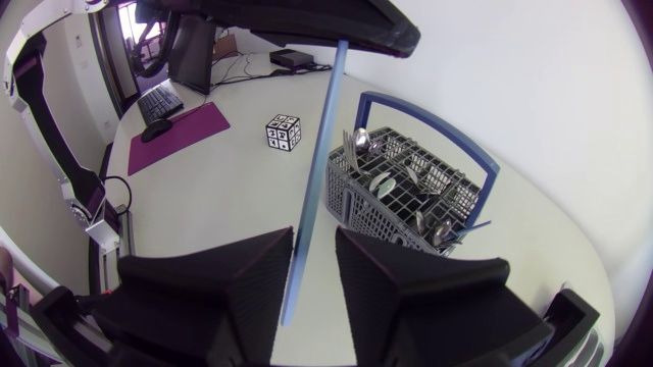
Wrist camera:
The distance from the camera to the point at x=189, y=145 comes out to 23 inches.
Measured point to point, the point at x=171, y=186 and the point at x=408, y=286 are 22 inches apart.
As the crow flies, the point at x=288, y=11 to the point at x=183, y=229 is 17 inches.
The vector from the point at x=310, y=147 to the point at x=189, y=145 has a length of 14 inches.
